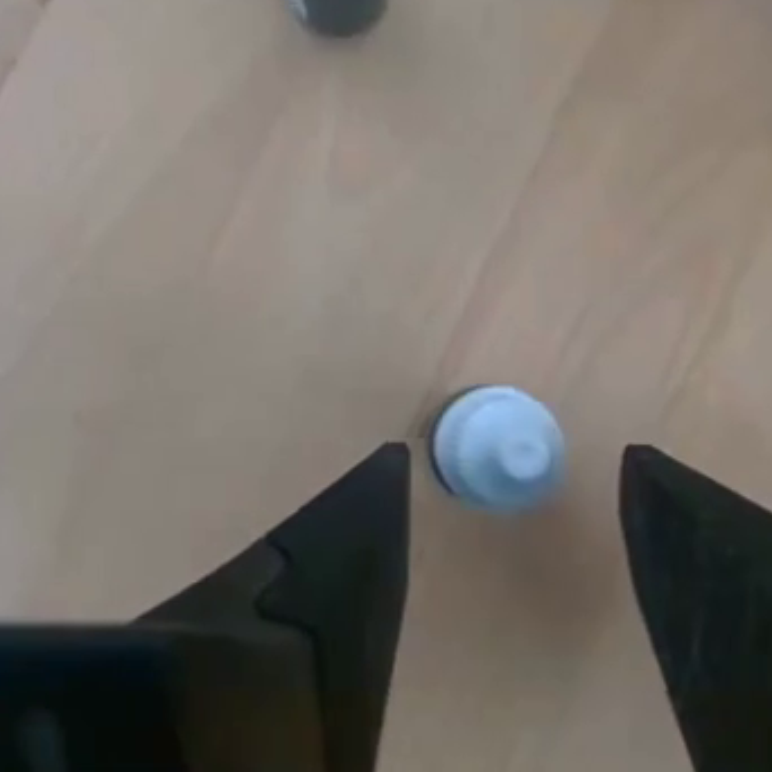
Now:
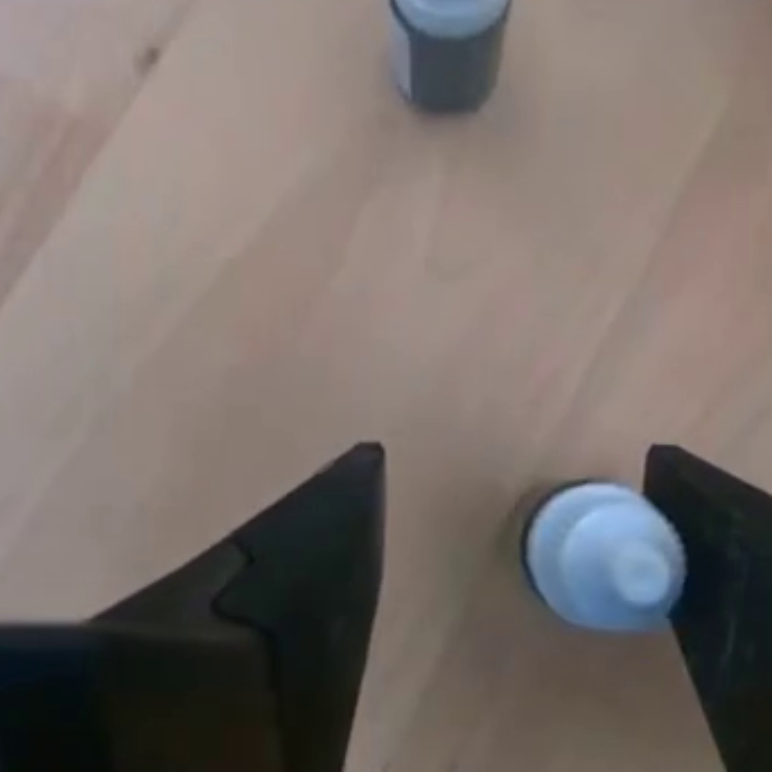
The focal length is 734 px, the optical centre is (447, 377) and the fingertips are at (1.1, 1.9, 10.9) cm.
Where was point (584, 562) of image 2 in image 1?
[478, 450]
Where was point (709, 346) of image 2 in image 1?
[584, 257]
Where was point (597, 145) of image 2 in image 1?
[483, 64]
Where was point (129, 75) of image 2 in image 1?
[29, 2]
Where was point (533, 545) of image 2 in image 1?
[438, 441]
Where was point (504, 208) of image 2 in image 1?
[398, 128]
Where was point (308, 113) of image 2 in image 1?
[208, 38]
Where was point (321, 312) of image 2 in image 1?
[230, 241]
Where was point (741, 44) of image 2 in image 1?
out of view
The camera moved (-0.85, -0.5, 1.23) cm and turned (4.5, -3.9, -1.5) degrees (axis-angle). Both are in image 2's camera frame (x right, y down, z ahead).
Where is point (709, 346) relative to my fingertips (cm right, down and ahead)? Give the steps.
In image 1: (584, 257)
Lens distortion: small
With the camera's turn undone = (584, 257) rotated by (-4.5, 3.9, 1.5) degrees = (637, 318)
Shift in x = 637 - 709 = -72 px
Pixels from centre = 637 - 447 = 190 px
Depth = (focal length * move right - pixels from centre * move ahead) / shift = (734 * (-0.85) - 190 * 1.23) / (-72) = (-623.9 - 233.7) / (-72) = -857.6 / (-72) = 11.9 cm
Right of the camera = (x - centre x) * depth / focal length = (709 - 447) * 11.9 / 734 = 4.2 cm
Down from the camera = (y - centre y) * depth / focal length = (346 - 377) * 11.9 / 734 = -0.5 cm
Offset = (right, down, depth) - fingertips = (4.2, -0.5, 11.9) - (1.1, 1.9, 10.9) = (3.1, -2.4, 1.0) cm
Between the fingers? no
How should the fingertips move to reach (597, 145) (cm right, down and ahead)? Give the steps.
In image 1: (483, 64)
Lens distortion: small
With the camera's turn undone = (483, 64) rotated by (-4.5, 3.9, 1.5) degrees = (539, 130)
Shift in x = 539 - 597 = -58 px
Pixels from centre = 539 - 447 = 92 px
Depth = (focal length * move right - pixels from centre * move ahead) / shift = (734 * (-0.85) - 92 * 1.23) / (-58) = (-623.9 - 113.16) / (-58) = -737.06 / (-58) = 12.7 cm
Right of the camera = (x - centre x) * depth / focal length = (597 - 447) * 12.7 / 734 = 2.6 cm
Down from the camera = (y - centre y) * depth / focal length = (145 - 377) * 12.7 / 734 = -4.0 cm
Offset = (right, down, depth) - fingertips = (2.6, -4.0, 12.7) - (1.1, 1.9, 10.9) = (1.5, -5.9, 1.8) cm
Between the fingers? no
